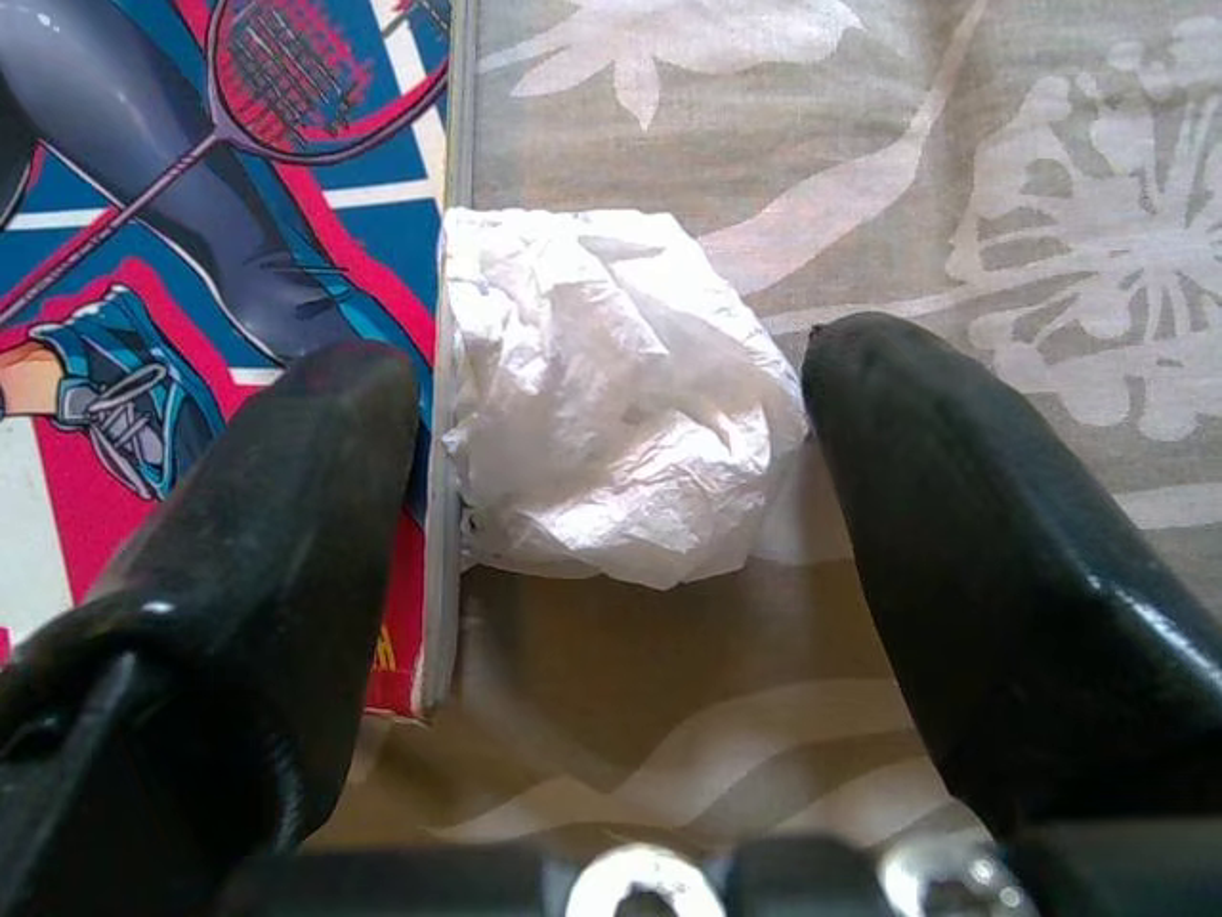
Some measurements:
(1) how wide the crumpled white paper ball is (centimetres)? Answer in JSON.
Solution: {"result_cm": 4.5}
